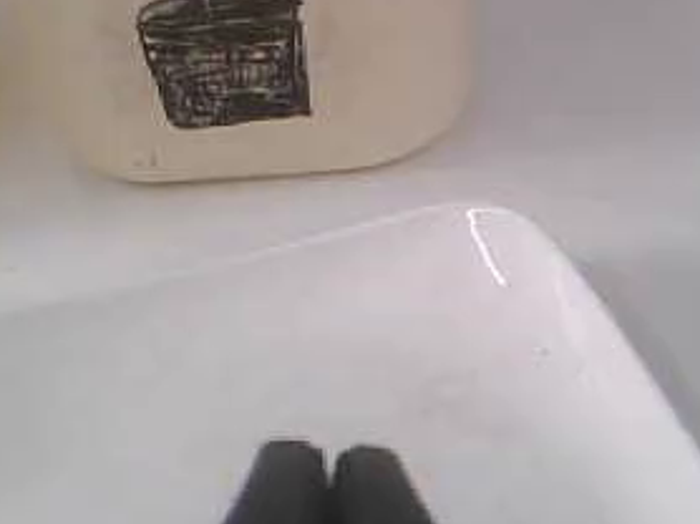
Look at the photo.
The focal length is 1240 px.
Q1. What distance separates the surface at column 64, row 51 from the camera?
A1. 42.9 centimeters

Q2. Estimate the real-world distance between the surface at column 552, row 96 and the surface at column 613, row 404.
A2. 17.1 centimeters

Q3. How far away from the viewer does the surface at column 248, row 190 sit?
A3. 46.3 centimeters

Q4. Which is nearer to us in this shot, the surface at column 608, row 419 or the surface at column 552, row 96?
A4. the surface at column 608, row 419

